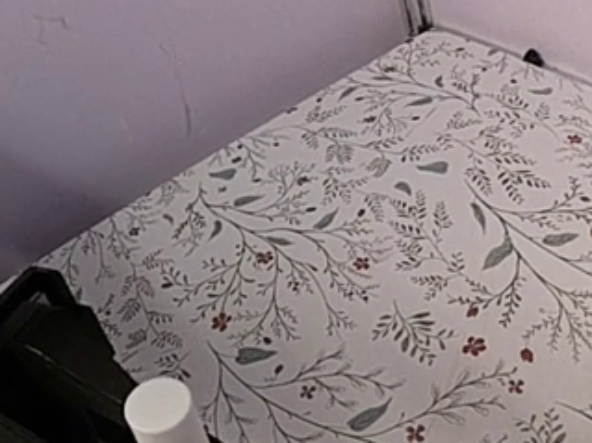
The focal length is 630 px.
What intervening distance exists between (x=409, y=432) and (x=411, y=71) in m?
0.467

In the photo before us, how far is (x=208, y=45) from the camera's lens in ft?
2.387

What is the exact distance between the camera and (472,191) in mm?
557

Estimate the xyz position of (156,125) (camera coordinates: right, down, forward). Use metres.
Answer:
(-0.164, -0.116, 0.735)

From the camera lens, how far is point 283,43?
780mm

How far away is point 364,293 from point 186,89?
369mm

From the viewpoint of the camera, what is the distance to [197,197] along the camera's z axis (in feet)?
2.163

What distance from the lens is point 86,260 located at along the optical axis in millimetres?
632

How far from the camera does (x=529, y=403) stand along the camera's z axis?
391mm

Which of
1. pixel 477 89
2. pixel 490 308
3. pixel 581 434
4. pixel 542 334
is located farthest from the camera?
pixel 477 89

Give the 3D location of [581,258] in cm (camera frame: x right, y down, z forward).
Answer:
(22.7, 2.7, 46.7)

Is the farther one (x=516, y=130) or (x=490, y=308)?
(x=516, y=130)

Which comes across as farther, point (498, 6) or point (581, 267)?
point (498, 6)

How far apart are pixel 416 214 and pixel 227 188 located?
0.208 meters

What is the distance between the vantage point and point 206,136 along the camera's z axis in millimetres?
781

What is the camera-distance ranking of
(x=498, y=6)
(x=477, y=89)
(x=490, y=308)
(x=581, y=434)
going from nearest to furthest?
(x=581, y=434) → (x=490, y=308) → (x=477, y=89) → (x=498, y=6)

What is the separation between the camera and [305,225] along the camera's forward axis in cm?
58.3

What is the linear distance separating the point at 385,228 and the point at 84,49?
1.227 ft

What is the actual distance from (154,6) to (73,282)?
0.318 meters

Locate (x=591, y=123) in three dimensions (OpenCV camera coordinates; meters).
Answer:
(0.295, -0.098, 0.582)

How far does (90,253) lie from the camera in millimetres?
640

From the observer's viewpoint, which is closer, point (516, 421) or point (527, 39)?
point (516, 421)

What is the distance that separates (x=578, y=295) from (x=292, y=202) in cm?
28.3
